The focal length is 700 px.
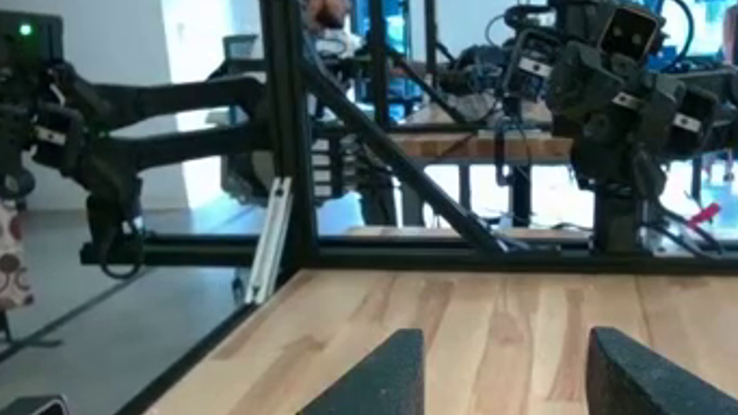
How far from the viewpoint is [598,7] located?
1.868 ft

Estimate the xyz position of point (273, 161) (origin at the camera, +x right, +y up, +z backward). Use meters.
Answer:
(-0.096, 0.047, -0.757)

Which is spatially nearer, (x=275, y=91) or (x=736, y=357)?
(x=736, y=357)

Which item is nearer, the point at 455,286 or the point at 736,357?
the point at 736,357

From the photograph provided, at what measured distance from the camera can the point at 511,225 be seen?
2.660 ft

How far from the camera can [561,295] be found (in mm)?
621

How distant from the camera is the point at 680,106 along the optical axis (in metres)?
0.584

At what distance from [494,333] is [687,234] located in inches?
11.83

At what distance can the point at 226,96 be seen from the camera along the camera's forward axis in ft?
2.441

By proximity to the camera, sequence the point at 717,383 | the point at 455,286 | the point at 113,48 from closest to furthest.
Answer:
the point at 717,383
the point at 455,286
the point at 113,48

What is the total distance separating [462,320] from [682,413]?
511 mm

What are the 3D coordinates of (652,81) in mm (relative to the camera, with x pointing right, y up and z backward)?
(236, 105, -567)

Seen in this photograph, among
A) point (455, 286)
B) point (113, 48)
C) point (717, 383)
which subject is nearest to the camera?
point (717, 383)

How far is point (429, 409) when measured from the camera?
44.5cm

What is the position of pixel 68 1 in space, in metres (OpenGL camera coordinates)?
(-1.414, 0.978, -3.605)

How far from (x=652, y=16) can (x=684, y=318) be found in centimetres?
25.1

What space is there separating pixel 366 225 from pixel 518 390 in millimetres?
444

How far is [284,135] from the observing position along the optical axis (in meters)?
0.745

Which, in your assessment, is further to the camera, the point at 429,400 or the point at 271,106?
the point at 271,106

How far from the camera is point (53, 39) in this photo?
649mm

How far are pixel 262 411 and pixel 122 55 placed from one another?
3.471 meters

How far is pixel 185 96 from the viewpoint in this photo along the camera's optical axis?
2.353 ft

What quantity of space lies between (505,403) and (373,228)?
43.2cm
